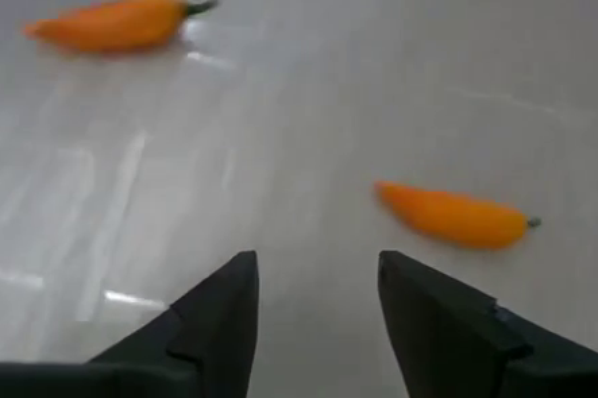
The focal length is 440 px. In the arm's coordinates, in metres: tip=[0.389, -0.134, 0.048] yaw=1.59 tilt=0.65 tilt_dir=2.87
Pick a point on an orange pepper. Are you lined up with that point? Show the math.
Orange pepper: at (460, 219)
Spot straight below the gripper: (278, 290)
Offset right in the image: about 0.066 m
Offset up in the image: about 0.026 m
Image right, in the arm's axes = (cos(yaw), sin(yaw)) = (cos(1.59), sin(1.59)) = (-0.019, 1.000)
Image up, in the arm's axes = (-sin(yaw), cos(yaw)) = (-1.000, -0.019)
Move = offset right * image right + offset up * image up = 0.066 * (-0.019, 1.000) + 0.026 * (-1.000, -0.019) = (-0.027, 0.066) m
Goal = tip + move = (0.389, -0.134) + (-0.027, 0.066) = (0.362, -0.068) m
Distance to move = sqrt((-0.027)^2 + 0.066^2) = 0.071 m
Lined up (within 0.02 m)? 0.071 >= 0.02, so no
